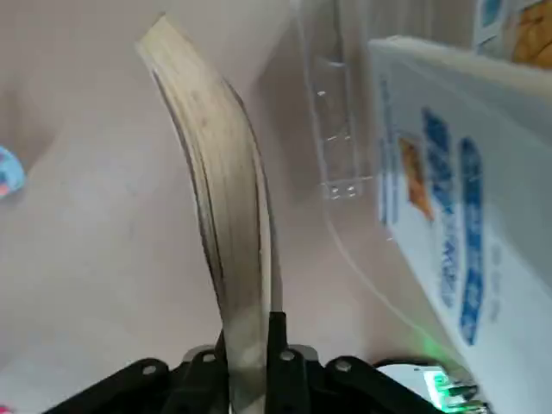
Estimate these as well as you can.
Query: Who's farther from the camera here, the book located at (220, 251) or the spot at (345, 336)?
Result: the spot at (345, 336)
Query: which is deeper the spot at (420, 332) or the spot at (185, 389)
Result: the spot at (420, 332)
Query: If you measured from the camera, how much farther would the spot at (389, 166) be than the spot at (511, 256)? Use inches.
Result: about 5.4 inches
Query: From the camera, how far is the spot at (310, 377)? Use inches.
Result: about 4.1 inches
